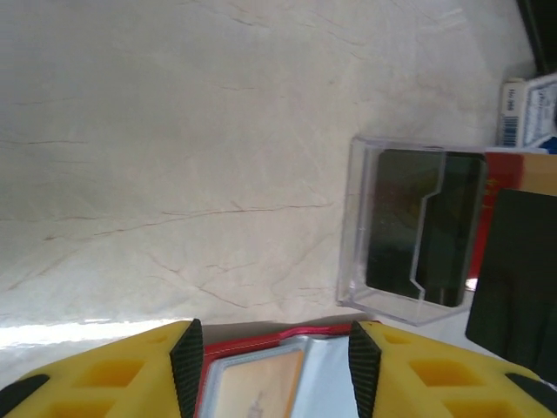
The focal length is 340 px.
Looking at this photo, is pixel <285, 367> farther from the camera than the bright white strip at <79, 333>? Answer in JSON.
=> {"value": true}
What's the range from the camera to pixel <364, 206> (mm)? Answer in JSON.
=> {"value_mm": 216}
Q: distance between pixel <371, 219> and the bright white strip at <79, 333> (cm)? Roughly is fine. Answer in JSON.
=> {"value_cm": 16}
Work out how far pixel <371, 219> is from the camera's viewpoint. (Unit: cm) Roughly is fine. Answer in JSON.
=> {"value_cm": 21}
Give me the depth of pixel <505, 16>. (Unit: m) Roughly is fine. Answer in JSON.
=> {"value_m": 0.28}
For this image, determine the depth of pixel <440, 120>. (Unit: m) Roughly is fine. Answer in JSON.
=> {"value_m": 0.25}
